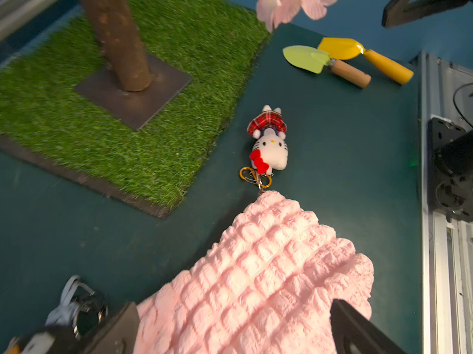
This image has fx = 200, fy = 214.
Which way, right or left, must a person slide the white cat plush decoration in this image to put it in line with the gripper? left
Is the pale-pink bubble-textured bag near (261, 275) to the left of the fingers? no
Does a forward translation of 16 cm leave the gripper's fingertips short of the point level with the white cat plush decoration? yes
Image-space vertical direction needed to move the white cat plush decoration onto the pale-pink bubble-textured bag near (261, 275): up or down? down
